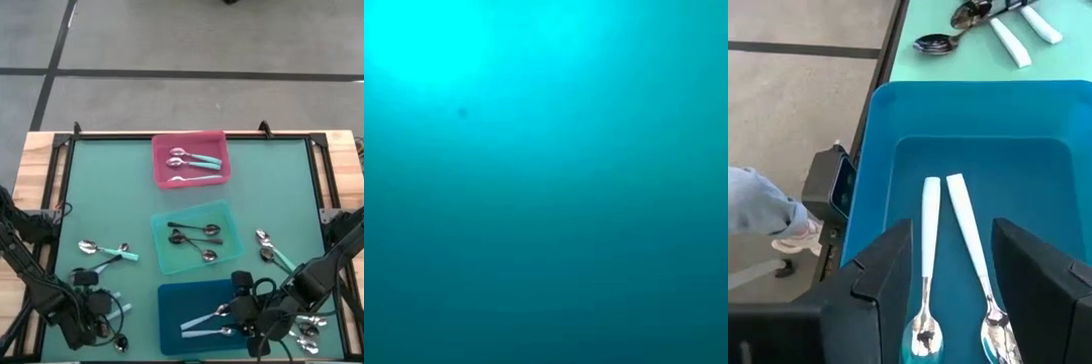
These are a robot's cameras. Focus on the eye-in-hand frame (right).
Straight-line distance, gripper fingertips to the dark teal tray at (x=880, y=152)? Roughly 18.7 centimetres.
